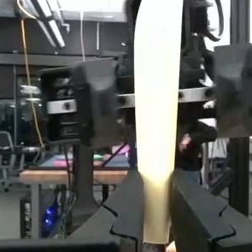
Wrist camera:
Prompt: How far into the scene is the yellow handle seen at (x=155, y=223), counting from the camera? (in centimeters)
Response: 9

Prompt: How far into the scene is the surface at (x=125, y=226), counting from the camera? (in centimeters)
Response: 6

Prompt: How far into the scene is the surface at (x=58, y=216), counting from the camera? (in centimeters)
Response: 262

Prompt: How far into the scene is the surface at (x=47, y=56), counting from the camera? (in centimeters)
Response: 438

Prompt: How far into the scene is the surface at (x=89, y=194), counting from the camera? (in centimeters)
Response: 58

